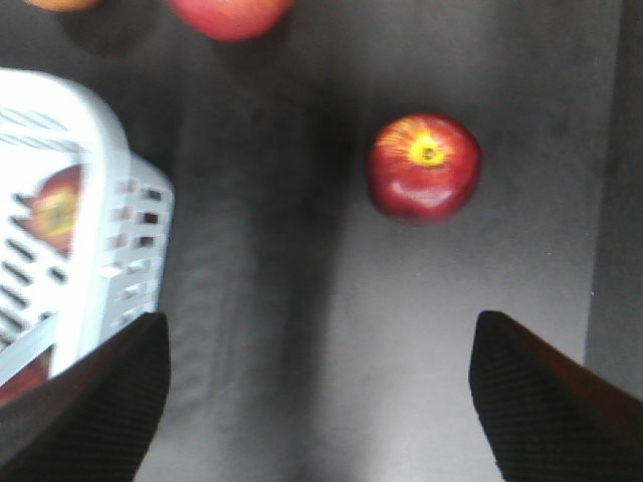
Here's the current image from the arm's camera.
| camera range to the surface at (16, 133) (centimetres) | 32.6 |
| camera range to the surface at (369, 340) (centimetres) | 37.9 |
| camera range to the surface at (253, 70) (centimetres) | 40.3 |
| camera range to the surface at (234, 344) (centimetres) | 38.6 |
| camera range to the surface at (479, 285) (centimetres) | 37.6 |
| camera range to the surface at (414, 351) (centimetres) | 37.6 |
